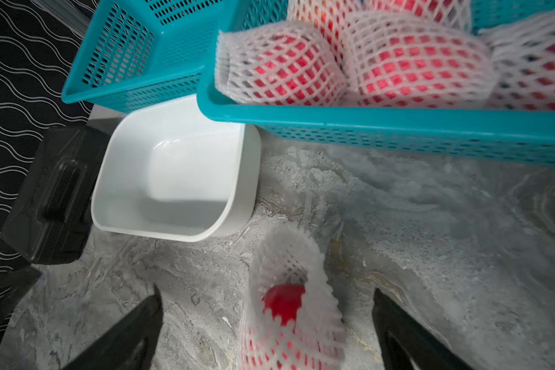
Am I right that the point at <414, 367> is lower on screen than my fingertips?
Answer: Yep.
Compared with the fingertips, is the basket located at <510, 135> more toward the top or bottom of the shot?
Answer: Top.
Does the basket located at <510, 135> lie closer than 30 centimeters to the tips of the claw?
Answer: Yep.
